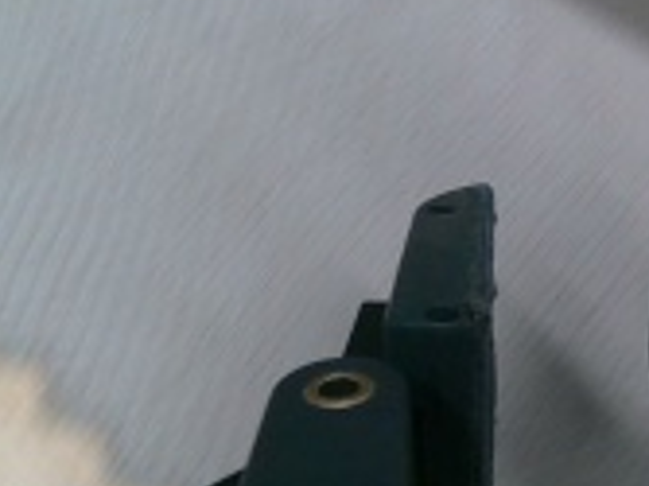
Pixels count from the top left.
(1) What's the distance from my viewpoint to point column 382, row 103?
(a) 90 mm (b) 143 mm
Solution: (b) 143 mm
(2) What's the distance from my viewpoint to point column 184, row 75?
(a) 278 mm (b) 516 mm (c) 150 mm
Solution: (c) 150 mm
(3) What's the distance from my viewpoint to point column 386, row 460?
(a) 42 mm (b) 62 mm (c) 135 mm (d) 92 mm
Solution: (b) 62 mm
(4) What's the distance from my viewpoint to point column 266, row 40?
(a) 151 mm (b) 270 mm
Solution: (a) 151 mm
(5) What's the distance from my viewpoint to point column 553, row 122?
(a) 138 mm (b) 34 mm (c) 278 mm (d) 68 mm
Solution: (a) 138 mm
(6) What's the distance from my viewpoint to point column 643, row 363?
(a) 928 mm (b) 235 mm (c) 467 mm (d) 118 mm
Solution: (d) 118 mm
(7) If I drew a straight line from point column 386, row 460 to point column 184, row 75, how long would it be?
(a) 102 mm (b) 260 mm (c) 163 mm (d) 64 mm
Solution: (a) 102 mm
